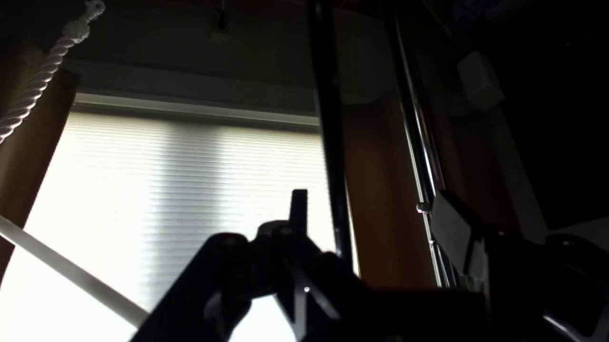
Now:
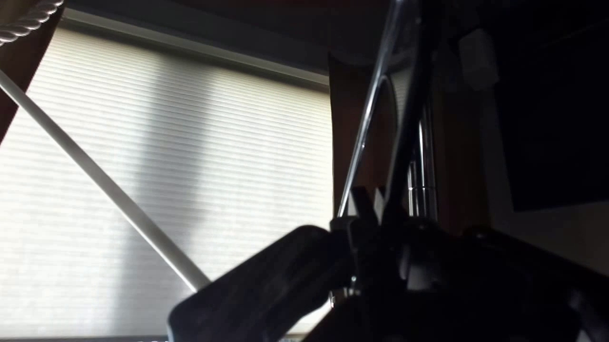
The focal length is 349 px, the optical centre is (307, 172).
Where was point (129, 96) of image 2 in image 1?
[143, 166]
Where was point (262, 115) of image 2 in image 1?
[273, 165]
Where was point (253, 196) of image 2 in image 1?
hidden
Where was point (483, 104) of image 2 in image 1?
[494, 123]
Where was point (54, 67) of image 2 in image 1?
[71, 149]
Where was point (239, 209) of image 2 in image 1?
hidden
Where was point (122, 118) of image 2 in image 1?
[138, 188]
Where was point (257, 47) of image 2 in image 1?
[261, 101]
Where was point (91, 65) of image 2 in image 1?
[106, 142]
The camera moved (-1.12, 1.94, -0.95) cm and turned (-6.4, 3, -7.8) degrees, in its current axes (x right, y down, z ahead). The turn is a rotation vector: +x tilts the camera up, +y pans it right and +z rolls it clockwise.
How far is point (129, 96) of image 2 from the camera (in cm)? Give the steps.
In image 1: (143, 166)
Lens distortion: small
Corrected for the turn = (143, 166) rotated by (6.4, -3, 7.8) degrees = (123, 102)
Parallax in x = 123 - 129 = -6 px, too small to triangulate
Depth: about 105.2 cm
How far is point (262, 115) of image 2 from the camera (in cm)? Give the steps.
In image 1: (273, 165)
Lens distortion: small
Corrected for the turn = (273, 165) rotated by (6.4, -3, 7.8) degrees = (258, 120)
Parallax in y = 120 - 115 = 5 px, too small to triangulate
Depth: about 119.5 cm
